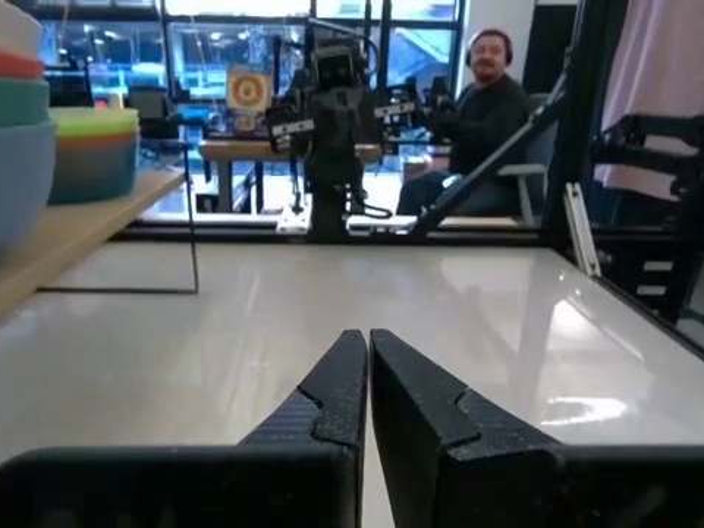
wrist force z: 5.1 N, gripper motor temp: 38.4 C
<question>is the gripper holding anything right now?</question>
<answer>no, nothing</answer>
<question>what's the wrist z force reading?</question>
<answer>5.1 N</answer>
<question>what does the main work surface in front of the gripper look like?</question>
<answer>glossy white tabletop</answer>
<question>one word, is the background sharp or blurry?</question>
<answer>blurry</answer>
<question>Of the table located at [436, 316] and point [233, 138], which lies nearer to the camera?</question>
<answer>Looks like the table located at [436, 316].</answer>
<question>Who's closer to the camera, point [627, 159] or point [33, 339]?</question>
<answer>point [33, 339]</answer>
<question>Point [499, 294] — depth (centimeters)?</question>
<answer>Looks like 63.1 cm.</answer>
